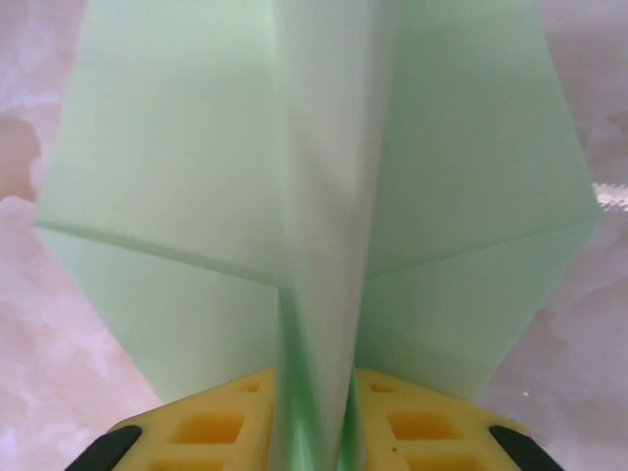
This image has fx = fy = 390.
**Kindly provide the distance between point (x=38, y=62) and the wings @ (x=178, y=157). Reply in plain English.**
That's roughly 0.048 meters.

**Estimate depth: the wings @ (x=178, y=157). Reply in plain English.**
The depth is 0.100 meters.

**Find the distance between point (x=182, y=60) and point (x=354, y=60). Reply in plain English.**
Estimated: 0.043 meters.

